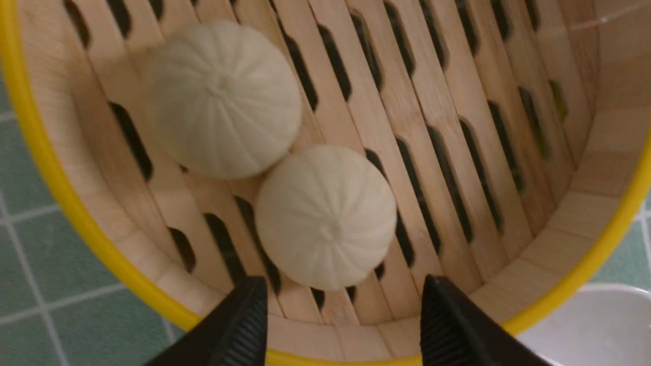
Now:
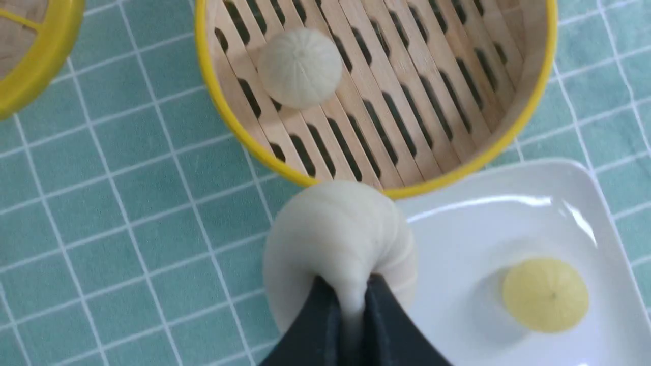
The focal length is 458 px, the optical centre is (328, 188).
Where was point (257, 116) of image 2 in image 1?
[146, 176]
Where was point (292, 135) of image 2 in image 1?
[209, 216]
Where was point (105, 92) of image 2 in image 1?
out of view
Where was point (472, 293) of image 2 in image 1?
out of view
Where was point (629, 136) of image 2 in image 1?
out of view
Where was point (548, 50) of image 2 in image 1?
out of view
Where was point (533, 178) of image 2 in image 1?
hidden
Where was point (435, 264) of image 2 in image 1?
out of view
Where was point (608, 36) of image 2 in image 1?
out of view
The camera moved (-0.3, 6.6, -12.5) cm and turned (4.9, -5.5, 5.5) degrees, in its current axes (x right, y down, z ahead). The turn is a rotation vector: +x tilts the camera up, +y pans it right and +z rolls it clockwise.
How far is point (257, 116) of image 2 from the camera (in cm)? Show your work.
Match in image 1: (146, 176)
Lens distortion: small
Without the rotation = (146, 176) rotated by (-4.9, 5.5, -5.5) degrees = (196, 230)
Disparity in y = 230 - 116 = 114 px
Pixels from centre = 230 - 188 = 42 px
Depth = (focal length · move down - pixels from centre · move ahead) / disparity = (458 · 6.6 - 42 · (-12.5)) / 114 = (3022.8 - (-525)) / 114 = 3547.8 / 114 = 31.1 cm
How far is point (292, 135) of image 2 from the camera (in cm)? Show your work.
Match in image 1: (209, 216)
Lens distortion: small
Without the rotation = (209, 216) rotated by (-4.9, 5.5, -5.5) degrees = (259, 264)
Disparity in y = 264 - 135 = 129 px
Pixels from centre = 264 - 188 = 76 px
Depth = (focal length · move down - pixels from centre · move ahead) / disparity = (458 · 6.6 - 76 · (-12.5)) / 129 = (3022.8 - (-950)) / 129 = 3972.8 / 129 = 30.8 cm
